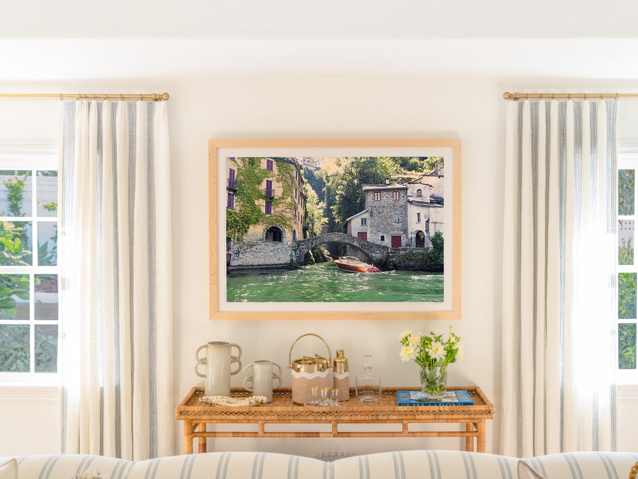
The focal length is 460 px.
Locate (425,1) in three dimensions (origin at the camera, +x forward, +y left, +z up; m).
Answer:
(1.84, -0.43, 0.95)

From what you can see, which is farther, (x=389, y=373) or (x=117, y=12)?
(x=389, y=373)

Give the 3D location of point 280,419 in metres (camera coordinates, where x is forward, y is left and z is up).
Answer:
(2.10, 0.18, -0.83)

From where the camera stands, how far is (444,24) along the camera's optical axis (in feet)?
6.13

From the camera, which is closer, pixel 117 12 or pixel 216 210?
pixel 117 12

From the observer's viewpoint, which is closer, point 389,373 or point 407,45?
point 407,45

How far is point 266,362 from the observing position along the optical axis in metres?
2.29

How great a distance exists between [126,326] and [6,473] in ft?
3.97

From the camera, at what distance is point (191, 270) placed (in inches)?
99.5

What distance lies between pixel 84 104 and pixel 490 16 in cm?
205

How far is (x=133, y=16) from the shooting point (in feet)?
6.24

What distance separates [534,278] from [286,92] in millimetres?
1663

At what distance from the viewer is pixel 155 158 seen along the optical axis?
2487 millimetres

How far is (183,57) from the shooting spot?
2.16 m

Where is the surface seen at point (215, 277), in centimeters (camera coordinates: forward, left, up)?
(248, 55, -21)

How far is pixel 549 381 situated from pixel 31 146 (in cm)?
306

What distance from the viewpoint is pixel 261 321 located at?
2.52 metres

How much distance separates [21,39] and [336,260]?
171cm

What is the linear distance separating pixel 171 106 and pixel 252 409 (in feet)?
5.39

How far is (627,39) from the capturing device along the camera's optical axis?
6.07ft

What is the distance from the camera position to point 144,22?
1905 millimetres
